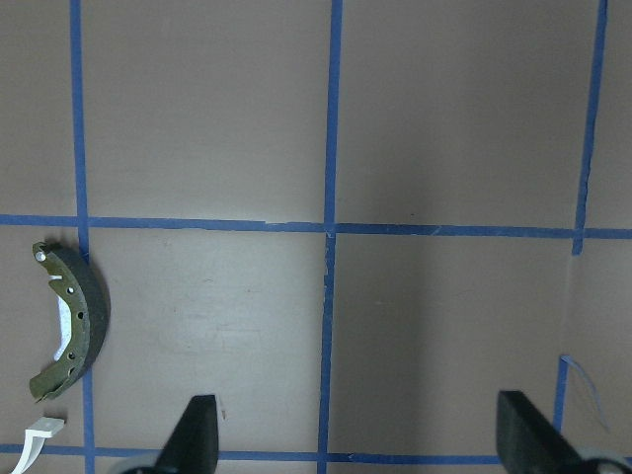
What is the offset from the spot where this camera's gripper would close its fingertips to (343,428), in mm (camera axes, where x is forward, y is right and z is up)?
(311, 13, -137)

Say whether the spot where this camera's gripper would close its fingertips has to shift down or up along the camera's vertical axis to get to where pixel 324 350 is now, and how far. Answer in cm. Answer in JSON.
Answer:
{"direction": "down", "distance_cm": 5.4}

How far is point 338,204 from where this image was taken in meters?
0.44

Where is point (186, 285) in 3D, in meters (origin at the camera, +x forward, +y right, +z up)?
(0.452, -0.131, -0.046)

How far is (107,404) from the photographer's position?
0.47 m

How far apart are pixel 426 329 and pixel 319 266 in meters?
0.12

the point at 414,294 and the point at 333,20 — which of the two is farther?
the point at 414,294

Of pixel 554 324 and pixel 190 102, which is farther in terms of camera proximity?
pixel 554 324

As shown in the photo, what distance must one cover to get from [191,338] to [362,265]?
0.613 ft

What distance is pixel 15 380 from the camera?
465mm

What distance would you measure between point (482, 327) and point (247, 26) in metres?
0.37

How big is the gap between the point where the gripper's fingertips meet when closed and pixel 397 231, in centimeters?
29.9

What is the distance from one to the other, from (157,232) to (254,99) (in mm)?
158

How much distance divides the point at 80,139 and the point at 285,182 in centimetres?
19.8

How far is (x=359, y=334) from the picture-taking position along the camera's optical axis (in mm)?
459

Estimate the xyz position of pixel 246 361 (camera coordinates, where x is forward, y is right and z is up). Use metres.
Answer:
(0.462, -0.073, -0.124)

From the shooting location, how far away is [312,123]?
432mm

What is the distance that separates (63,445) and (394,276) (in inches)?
15.11

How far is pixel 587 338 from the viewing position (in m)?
0.46

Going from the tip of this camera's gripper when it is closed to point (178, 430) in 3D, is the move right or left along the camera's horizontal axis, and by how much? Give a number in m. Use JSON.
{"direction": "left", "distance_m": 0.050}

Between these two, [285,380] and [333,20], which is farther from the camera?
[285,380]

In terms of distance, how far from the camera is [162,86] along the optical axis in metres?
0.43

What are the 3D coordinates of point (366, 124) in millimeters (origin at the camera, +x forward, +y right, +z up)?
(432, 45, 107)

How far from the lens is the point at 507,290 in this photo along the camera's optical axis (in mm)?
453

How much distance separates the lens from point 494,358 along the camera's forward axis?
0.46 metres
